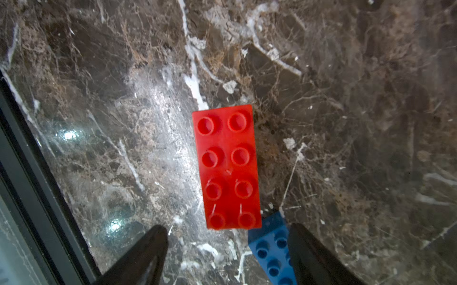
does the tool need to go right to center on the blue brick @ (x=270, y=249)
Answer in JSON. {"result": true}
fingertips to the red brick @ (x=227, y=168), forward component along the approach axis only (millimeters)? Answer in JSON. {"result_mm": 7}
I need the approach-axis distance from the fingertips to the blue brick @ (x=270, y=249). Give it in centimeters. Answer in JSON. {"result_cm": 1.1}
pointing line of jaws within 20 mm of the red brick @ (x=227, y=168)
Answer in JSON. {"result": false}
